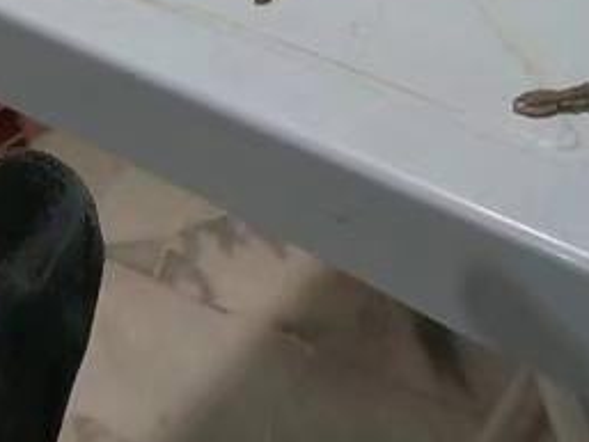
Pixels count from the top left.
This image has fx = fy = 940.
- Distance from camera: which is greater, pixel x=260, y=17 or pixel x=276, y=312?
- Probably pixel x=276, y=312.
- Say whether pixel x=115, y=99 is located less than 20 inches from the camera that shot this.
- yep
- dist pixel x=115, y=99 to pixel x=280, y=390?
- Approximately 31.0 inches.
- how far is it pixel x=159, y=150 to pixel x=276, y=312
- Just about 33.2 inches.
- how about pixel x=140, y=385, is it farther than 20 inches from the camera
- yep
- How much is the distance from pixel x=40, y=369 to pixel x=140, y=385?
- I'd say 38.7 inches.
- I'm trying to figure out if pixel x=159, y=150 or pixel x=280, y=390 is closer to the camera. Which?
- Pixel x=159, y=150, it seems.
